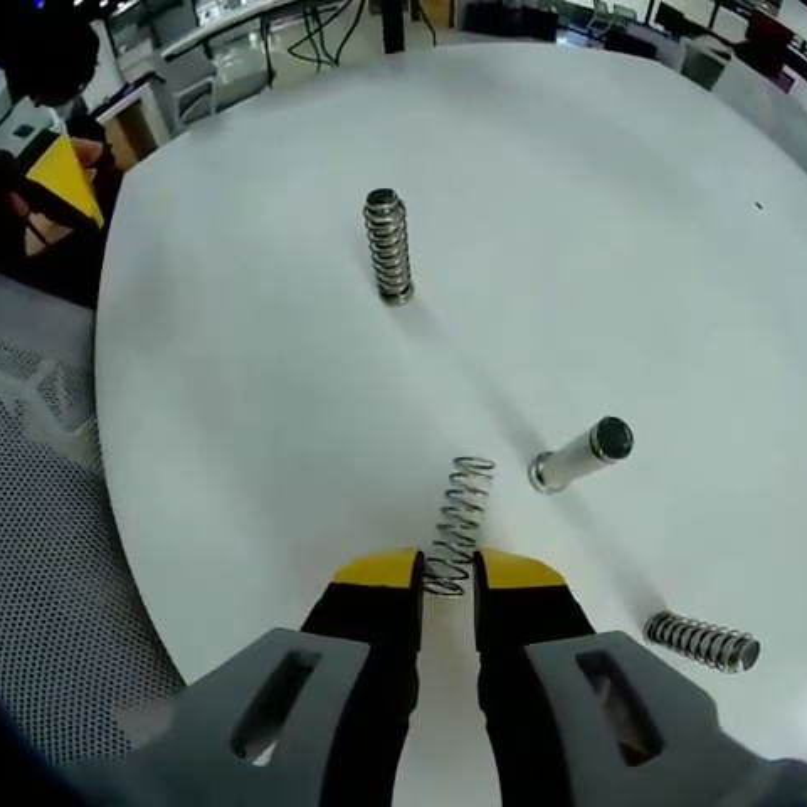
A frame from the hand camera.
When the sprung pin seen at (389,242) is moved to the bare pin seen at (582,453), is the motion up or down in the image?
Down
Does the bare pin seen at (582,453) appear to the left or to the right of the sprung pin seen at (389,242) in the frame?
Right
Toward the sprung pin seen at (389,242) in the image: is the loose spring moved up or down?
Up
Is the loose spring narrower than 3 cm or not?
Yes
